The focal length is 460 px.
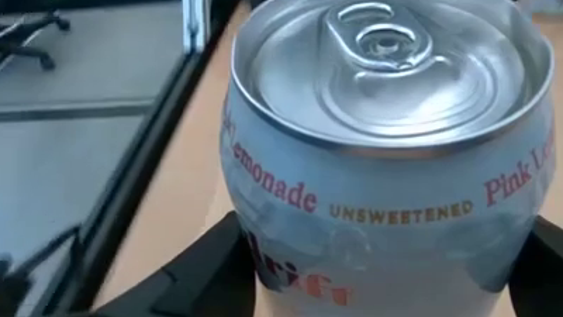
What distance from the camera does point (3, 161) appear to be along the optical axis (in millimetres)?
1714

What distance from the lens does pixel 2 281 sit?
0.223 m

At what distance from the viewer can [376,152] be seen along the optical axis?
0.222ft

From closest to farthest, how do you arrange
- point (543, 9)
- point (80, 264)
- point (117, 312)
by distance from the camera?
point (117, 312)
point (80, 264)
point (543, 9)

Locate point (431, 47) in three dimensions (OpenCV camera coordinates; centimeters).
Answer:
(2.8, -2.1, 8.2)

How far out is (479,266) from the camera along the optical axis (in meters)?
0.076

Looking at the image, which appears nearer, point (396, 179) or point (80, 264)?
point (396, 179)

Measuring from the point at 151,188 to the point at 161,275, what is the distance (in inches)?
9.60

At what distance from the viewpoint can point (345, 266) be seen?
0.076 meters

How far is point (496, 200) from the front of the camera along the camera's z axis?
2.75 inches

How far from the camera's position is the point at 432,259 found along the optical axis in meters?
0.073

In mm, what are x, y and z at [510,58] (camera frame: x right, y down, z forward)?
(41, -18, 77)

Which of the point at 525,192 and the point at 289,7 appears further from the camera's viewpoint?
the point at 289,7

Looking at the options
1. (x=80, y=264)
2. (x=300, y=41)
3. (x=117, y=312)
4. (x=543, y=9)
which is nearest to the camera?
(x=117, y=312)

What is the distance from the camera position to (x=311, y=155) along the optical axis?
7.2 cm

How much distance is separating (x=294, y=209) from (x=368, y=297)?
2.1 centimetres

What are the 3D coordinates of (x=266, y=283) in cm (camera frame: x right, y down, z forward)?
(-0.3, 2.5, 9.5)

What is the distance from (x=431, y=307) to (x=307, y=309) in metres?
0.024

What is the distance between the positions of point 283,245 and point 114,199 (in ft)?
0.811

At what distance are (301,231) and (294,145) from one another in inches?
0.58

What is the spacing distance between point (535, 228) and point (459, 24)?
0.043 meters

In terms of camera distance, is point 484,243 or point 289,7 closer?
point 484,243

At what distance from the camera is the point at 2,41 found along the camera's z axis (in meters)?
2.272
